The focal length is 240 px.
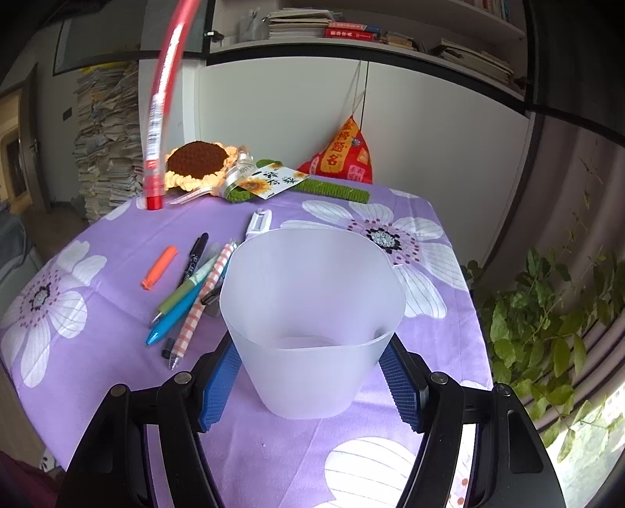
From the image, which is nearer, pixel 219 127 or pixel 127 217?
pixel 127 217

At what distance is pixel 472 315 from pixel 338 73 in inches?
24.77

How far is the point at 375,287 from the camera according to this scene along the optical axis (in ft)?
0.383

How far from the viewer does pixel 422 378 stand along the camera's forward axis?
7.4 centimetres

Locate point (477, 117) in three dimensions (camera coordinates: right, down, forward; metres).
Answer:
(0.462, -0.415, 0.446)

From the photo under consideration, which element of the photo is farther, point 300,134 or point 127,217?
point 300,134

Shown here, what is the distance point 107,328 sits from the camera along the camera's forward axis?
0.155 metres

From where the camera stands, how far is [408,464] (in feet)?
0.335

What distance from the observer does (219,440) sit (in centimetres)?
11.0

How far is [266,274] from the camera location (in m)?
0.125

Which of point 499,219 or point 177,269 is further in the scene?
point 499,219

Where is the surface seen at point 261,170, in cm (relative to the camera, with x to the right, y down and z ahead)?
(-8.5, -16.8, 39.1)

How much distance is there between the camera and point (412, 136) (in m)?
0.542

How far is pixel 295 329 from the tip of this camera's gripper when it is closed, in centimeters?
3.6

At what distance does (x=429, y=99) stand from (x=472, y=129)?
0.490 feet

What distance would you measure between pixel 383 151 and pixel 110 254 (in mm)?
656

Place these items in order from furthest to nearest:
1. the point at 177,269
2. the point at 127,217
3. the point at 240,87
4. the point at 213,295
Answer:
the point at 240,87 > the point at 127,217 > the point at 177,269 > the point at 213,295

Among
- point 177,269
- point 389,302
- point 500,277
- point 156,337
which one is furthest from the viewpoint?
point 500,277

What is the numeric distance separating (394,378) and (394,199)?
0.385 m

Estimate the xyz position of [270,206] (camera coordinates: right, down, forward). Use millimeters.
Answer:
(-59, -89, 344)

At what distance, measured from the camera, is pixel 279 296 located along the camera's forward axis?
0.139 m

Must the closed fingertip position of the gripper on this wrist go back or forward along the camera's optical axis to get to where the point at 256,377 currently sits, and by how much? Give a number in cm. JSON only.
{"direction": "back", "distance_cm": 3.1}

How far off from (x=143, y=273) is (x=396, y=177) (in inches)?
25.48

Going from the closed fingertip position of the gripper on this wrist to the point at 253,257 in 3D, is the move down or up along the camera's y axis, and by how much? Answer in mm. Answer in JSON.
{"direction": "up", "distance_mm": 41}

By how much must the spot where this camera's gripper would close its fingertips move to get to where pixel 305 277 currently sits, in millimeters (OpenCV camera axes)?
(-4, -31, 5)

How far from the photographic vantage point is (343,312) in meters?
0.145

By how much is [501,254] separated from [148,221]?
3.243 feet
